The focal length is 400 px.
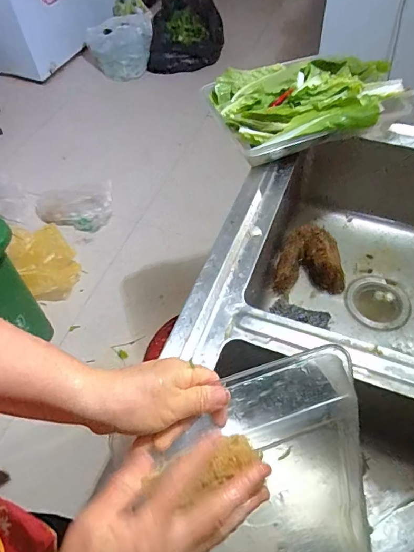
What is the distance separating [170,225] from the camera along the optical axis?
161.5cm

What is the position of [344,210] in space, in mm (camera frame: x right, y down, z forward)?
(288, -138, 832)

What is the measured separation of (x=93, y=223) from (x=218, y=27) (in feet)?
4.69

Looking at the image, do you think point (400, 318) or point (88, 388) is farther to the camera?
point (400, 318)

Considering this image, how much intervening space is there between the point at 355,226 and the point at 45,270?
101.7cm

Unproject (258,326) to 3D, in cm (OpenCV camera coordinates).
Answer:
(6.5, 6.4, 50.6)

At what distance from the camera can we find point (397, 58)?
4.891 ft

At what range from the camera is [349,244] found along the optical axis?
0.80m

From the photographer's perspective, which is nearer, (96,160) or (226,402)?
(226,402)

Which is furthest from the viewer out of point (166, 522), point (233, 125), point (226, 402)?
point (233, 125)

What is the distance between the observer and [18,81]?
215.9 centimetres

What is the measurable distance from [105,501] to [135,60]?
2.28 meters

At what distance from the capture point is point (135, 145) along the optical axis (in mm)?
1925

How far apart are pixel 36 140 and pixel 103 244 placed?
73.3 centimetres

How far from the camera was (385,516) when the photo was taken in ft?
1.80

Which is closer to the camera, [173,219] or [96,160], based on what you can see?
[173,219]

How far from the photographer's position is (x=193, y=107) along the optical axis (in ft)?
6.58

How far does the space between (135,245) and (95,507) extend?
1333 millimetres

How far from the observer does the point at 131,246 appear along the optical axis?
155.4cm

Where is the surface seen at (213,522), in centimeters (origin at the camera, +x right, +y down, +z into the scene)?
(0.5, 17.3, 28.7)

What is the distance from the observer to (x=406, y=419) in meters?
0.59

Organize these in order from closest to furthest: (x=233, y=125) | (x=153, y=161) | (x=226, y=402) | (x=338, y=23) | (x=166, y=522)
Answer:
(x=166, y=522) < (x=226, y=402) < (x=233, y=125) < (x=338, y=23) < (x=153, y=161)

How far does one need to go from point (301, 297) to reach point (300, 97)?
1.122 ft
